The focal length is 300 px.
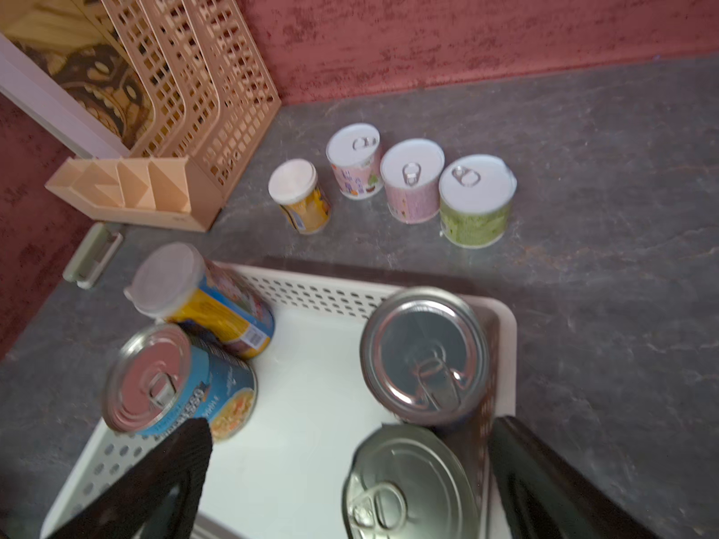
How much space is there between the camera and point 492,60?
0.501m

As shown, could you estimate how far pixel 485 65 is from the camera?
50.8 centimetres

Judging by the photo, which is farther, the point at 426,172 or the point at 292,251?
the point at 292,251

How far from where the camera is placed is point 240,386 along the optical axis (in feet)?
1.005

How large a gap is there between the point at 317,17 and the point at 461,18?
0.235 meters

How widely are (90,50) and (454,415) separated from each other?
70.1 cm

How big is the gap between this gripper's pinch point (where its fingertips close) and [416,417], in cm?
10.8

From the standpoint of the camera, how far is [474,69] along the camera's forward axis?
20.34 inches

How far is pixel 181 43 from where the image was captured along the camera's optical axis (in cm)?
48.7

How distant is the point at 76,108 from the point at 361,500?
0.639 m

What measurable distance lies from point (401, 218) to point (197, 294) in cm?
25.5

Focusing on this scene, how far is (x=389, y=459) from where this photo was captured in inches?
7.27

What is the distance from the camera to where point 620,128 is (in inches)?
15.23

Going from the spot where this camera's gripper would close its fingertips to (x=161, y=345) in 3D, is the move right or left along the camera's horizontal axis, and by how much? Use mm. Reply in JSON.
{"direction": "left", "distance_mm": 174}

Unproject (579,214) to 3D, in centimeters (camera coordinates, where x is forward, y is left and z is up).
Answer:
(34.6, -24.2, 5.7)

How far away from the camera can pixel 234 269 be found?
0.325m

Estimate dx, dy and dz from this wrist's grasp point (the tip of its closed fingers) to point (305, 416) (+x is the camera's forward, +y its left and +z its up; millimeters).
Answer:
(216, 52, -92)

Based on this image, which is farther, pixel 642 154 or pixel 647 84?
pixel 647 84

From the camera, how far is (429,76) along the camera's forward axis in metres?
0.543

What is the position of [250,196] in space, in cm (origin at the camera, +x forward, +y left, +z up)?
(50.8, 18.7, 11.8)

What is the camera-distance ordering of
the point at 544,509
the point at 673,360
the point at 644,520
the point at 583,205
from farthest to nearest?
the point at 583,205 → the point at 673,360 → the point at 644,520 → the point at 544,509

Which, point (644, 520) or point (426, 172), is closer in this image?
point (644, 520)

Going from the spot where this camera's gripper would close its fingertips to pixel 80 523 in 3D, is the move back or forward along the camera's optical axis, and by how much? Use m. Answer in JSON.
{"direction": "back", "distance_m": 0.039}

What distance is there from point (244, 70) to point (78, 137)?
0.990 ft

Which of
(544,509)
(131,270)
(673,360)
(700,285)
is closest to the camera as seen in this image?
(544,509)

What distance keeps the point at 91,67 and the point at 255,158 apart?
0.925 ft

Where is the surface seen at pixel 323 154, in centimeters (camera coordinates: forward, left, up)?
(51.2, 6.3, 18.3)
